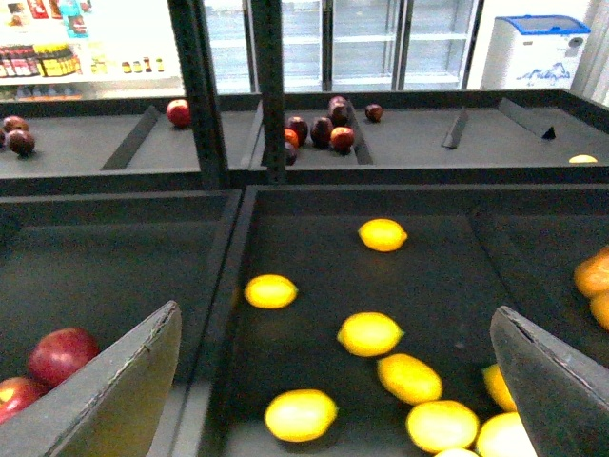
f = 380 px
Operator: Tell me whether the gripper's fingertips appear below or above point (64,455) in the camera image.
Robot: The gripper's fingertips appear above point (64,455) in the camera image.
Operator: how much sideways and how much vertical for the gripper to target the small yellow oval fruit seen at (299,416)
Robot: In the plane at right angles to the fingers, the tool must move to align with the small yellow oval fruit seen at (299,416) by 15 millimeters to the left and 337 millimeters down.
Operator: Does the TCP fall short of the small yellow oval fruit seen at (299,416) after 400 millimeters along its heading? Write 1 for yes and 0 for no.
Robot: 0
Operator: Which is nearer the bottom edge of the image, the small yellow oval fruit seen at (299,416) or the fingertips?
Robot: The small yellow oval fruit seen at (299,416) is nearer the bottom of the image than the fingertips.
